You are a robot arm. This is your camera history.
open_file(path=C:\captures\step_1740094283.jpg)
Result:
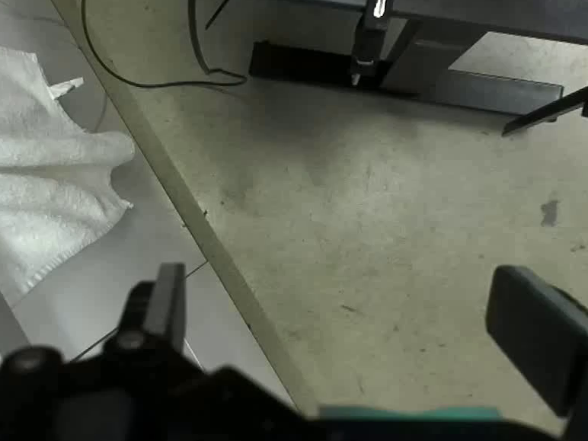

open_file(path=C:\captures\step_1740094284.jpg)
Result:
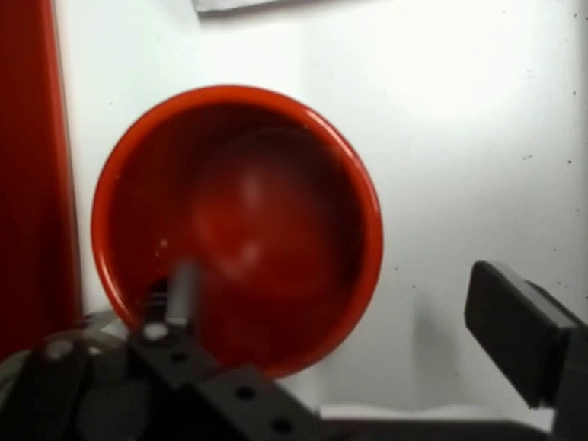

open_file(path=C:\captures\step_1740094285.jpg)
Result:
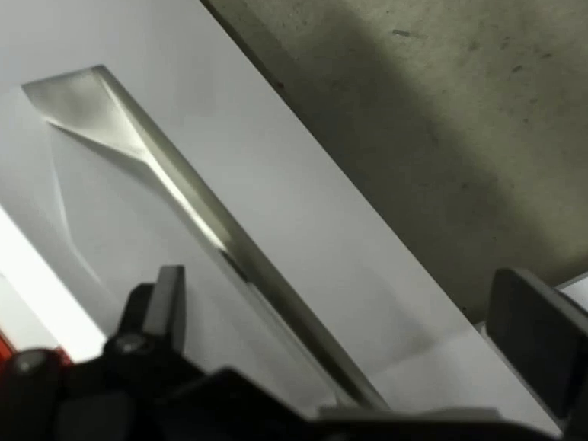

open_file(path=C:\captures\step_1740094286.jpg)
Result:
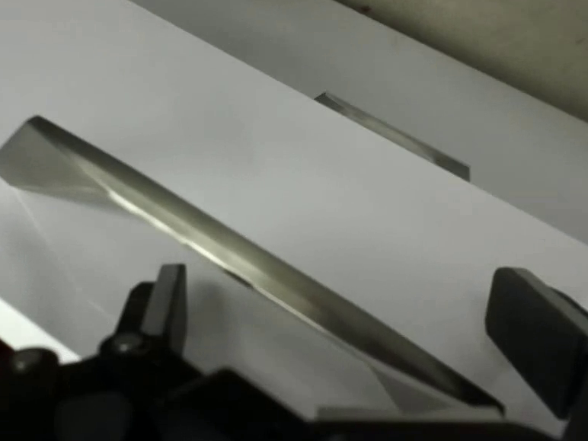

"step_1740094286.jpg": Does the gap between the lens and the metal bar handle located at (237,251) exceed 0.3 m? no
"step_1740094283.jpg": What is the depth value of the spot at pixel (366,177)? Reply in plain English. Roughly 1.35 m.
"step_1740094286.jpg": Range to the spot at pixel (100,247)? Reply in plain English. Somewhere near 0.17 m.
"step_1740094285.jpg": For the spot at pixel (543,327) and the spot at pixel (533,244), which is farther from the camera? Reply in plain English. The farther one is the spot at pixel (533,244).
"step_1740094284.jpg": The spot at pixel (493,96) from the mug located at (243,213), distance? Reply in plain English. The distance is about 0.10 m.
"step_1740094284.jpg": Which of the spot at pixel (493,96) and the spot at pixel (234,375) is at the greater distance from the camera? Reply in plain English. The spot at pixel (493,96), I'd say.
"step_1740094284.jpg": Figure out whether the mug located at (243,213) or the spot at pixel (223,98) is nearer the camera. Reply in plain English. The spot at pixel (223,98) is in front.
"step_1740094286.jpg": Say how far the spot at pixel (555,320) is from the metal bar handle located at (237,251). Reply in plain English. Roughly 0.09 m.
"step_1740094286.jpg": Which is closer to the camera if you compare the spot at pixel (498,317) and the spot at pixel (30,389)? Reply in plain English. The closer one is the spot at pixel (30,389).
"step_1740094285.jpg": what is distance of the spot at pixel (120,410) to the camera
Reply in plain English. Roughly 0.11 m.
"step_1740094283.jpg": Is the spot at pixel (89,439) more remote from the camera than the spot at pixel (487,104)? no
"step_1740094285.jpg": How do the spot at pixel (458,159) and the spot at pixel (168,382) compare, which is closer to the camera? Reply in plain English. The spot at pixel (168,382) is the nearer one.
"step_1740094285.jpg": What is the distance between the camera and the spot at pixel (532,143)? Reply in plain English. Depth: 0.94 m.
